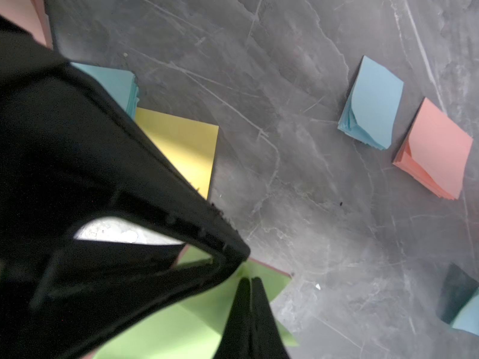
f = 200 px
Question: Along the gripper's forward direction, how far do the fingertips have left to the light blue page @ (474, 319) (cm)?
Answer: 7.3 cm ahead.

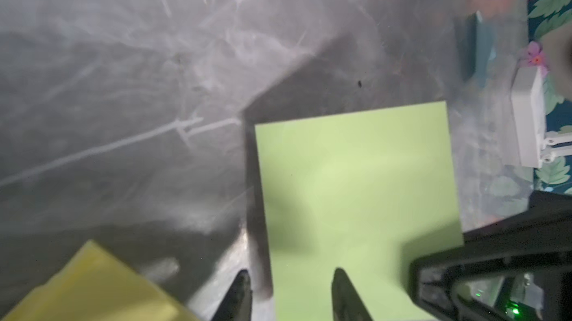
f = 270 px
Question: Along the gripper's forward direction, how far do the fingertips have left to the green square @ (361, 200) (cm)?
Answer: 1.4 cm ahead.

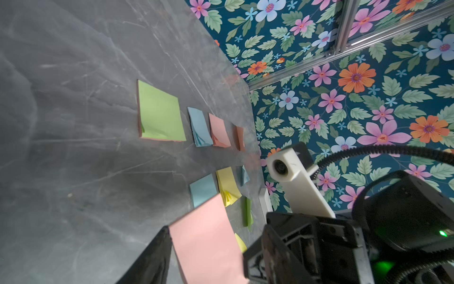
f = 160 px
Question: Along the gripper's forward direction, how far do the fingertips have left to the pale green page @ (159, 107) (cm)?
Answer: 17.2 cm ahead.

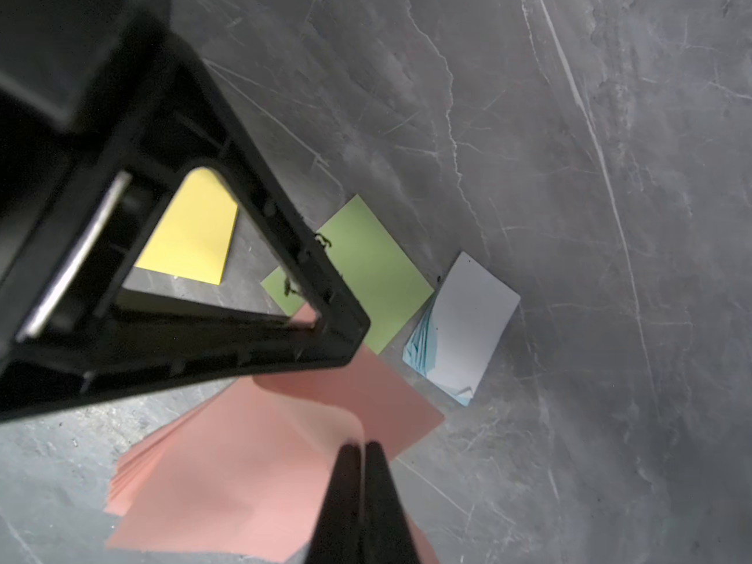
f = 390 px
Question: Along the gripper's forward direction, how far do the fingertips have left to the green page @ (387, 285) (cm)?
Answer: 14.2 cm ahead.

